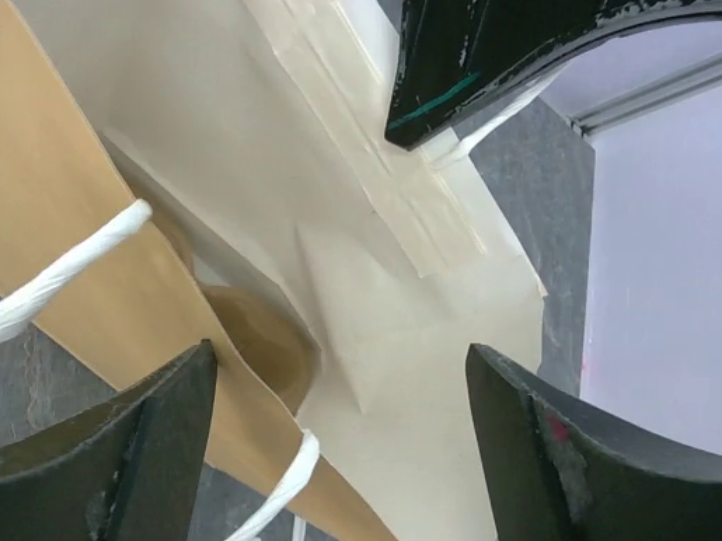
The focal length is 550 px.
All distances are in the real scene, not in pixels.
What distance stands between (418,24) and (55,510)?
175 millimetres

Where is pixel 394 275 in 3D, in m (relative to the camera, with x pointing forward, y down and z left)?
(0.252, 0.002, -0.015)

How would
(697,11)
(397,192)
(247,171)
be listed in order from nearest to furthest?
(697,11)
(397,192)
(247,171)

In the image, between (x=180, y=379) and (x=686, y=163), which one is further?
(x=686, y=163)

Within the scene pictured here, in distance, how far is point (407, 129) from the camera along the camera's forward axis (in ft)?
0.672

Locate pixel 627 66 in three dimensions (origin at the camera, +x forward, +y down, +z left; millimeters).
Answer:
(811, -296, -387)

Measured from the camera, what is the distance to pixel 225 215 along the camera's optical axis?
336 mm

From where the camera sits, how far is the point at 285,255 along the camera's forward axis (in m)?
0.323

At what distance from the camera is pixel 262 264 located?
0.345 meters

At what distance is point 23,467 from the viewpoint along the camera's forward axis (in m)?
0.072

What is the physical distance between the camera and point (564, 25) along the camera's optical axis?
0.161 metres

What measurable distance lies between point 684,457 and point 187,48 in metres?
0.247

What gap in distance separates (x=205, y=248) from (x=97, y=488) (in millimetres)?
313

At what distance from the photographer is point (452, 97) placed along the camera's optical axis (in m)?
0.191

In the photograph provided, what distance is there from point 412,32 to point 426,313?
4.61 inches

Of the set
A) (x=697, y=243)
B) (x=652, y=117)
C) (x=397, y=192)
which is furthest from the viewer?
(x=652, y=117)

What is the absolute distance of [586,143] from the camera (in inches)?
33.94

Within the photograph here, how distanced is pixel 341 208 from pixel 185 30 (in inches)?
4.09

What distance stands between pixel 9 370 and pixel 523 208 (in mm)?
601

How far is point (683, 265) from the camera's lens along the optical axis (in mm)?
714

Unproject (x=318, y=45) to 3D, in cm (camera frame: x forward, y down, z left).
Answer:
(21.8, -8.9, 1.7)

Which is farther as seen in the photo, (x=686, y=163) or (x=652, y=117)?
(x=652, y=117)

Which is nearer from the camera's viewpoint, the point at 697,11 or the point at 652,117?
the point at 697,11
